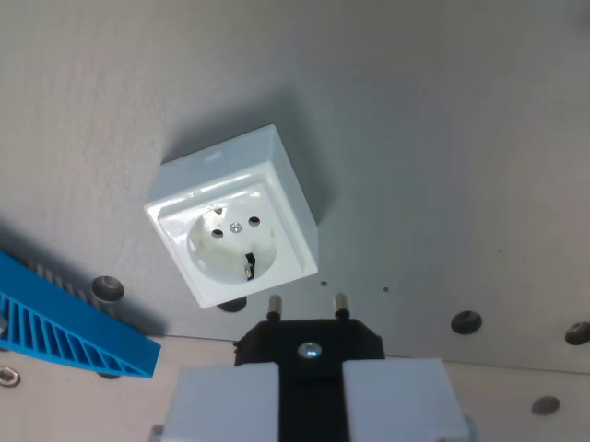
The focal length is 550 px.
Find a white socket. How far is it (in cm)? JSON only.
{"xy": [226, 206], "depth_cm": 24.1}
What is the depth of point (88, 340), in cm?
29.8
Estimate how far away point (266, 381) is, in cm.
10.4
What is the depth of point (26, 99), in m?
0.27
